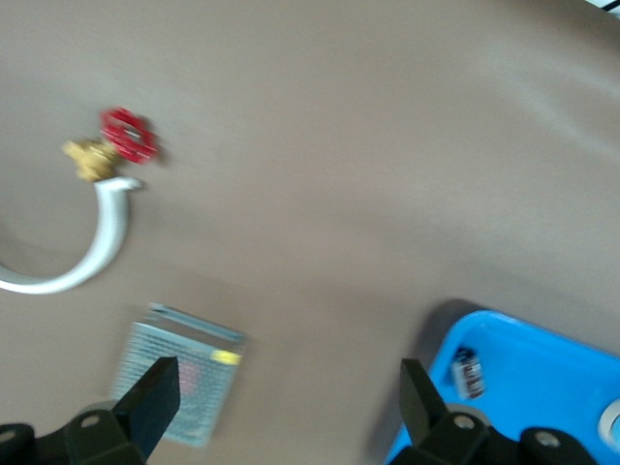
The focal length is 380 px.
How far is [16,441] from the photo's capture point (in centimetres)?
9.5

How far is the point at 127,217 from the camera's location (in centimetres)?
37.0

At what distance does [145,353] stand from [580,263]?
0.460m

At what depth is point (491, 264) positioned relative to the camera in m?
0.399

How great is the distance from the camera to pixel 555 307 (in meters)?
0.411

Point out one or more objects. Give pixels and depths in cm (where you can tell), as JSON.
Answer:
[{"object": "red-handled brass valve", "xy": [117, 145], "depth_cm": 31.5}, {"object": "silver mesh-covered box", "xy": [202, 394]}, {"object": "tray", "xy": [542, 408], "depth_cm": 43.0}]

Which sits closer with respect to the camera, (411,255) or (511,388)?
(411,255)

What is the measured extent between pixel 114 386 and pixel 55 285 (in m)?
0.127

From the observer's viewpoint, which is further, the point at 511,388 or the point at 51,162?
the point at 511,388

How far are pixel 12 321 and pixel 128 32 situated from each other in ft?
1.018

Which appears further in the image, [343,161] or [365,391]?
[365,391]

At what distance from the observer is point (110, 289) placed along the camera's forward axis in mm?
382

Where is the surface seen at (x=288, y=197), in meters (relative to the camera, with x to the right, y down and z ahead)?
(-0.025, -0.039, 0.375)

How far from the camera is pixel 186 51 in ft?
1.138

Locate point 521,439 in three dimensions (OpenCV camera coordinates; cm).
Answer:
(5.4, 5.3, 9.7)

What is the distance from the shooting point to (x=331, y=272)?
39.1cm

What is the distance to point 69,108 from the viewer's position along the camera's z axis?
35.0 centimetres

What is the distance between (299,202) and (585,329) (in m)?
0.351
